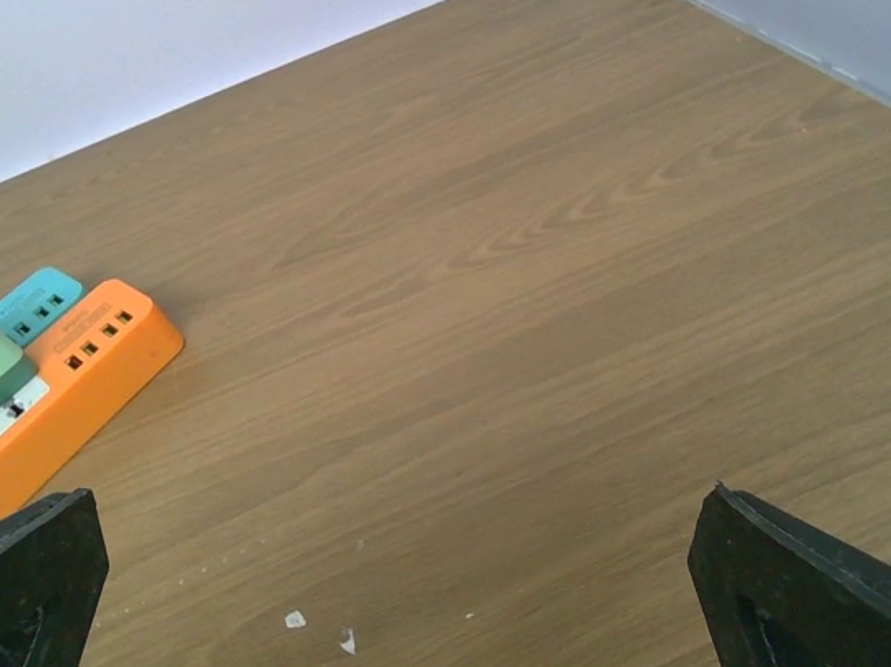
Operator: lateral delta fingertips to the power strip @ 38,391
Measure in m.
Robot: Left: 0.166 m.
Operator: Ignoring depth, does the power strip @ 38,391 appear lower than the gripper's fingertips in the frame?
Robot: No.
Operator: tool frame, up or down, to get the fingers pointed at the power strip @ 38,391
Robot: Down.
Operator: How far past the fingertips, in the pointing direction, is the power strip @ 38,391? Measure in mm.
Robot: ~178 mm.
